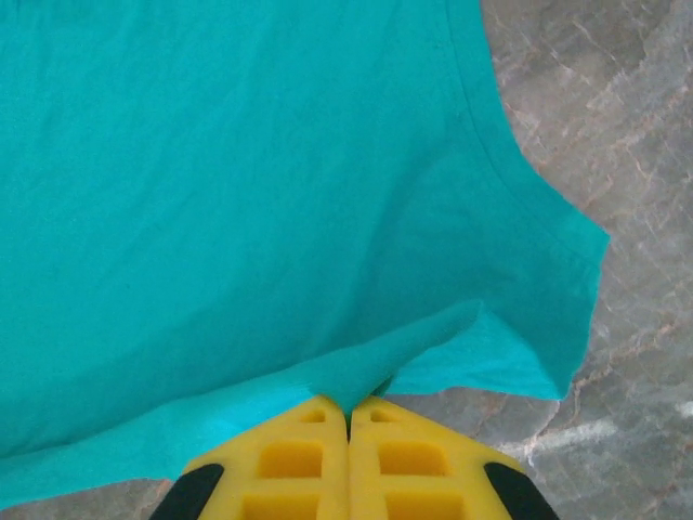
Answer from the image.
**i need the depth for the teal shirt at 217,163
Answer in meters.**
0.25 meters

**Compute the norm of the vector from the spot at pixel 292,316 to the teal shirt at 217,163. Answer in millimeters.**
103 millimeters

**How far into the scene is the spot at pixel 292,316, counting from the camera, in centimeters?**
24 centimeters

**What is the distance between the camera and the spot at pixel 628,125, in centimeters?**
19 centimeters

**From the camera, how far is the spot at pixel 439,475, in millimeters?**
69 millimeters

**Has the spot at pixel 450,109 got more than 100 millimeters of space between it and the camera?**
Yep

